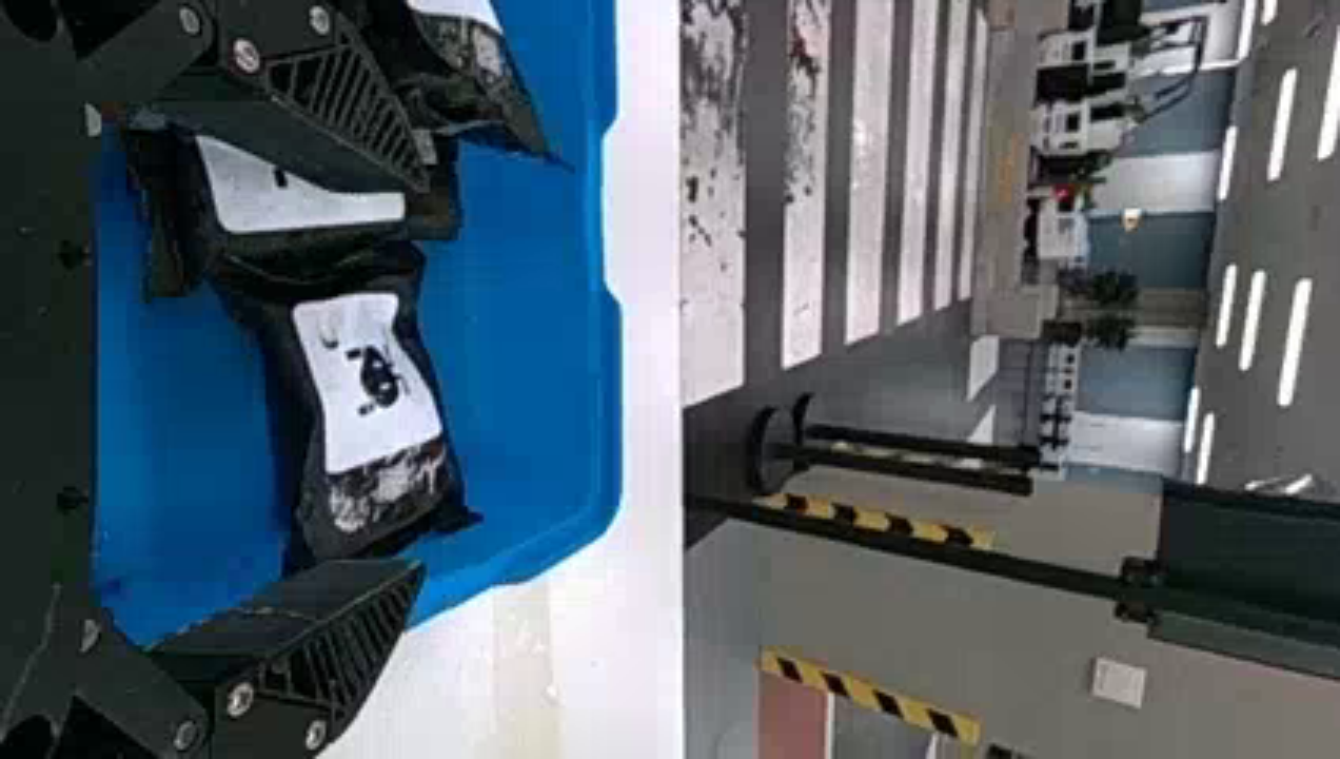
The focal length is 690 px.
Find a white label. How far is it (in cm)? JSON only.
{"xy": [377, 409], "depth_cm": 26.6}
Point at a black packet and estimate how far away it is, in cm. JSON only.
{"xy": [327, 308], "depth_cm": 25.2}
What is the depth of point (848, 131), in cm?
300.6
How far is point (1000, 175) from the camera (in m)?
6.178
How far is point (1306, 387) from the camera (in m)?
5.919
